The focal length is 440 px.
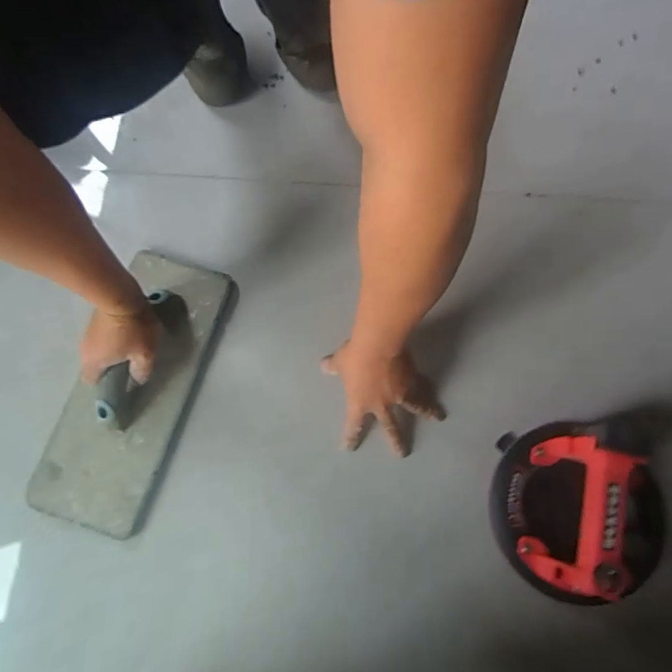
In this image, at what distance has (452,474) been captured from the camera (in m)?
0.543

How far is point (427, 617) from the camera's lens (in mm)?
494

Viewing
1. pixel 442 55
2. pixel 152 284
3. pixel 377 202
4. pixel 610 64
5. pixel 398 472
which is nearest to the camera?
pixel 442 55

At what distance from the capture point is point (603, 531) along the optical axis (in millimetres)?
459

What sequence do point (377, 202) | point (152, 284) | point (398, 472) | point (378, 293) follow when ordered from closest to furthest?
1. point (377, 202)
2. point (378, 293)
3. point (398, 472)
4. point (152, 284)

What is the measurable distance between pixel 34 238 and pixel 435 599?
53.3 cm

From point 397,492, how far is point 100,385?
0.371m

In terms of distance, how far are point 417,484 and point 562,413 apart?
0.205 metres

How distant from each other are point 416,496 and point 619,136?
617 mm

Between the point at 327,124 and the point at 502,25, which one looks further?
the point at 327,124

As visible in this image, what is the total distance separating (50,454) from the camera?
1.783 ft

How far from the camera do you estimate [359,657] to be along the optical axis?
1.650 feet

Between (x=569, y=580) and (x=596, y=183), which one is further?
(x=596, y=183)

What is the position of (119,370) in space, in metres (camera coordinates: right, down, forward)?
(-0.252, 0.041, 0.517)

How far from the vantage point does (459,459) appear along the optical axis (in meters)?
0.548

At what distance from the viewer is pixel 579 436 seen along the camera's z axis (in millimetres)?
507

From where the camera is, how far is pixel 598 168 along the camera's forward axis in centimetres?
70.2

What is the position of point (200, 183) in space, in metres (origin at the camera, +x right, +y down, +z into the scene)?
(-0.201, -0.226, 0.658)

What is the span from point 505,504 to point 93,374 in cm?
50.0

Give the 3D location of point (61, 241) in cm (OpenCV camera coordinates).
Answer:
(-22.8, -7.9, 37.0)

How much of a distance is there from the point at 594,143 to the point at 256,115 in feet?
1.746

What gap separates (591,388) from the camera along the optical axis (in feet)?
1.897

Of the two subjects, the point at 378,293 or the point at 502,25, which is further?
the point at 378,293
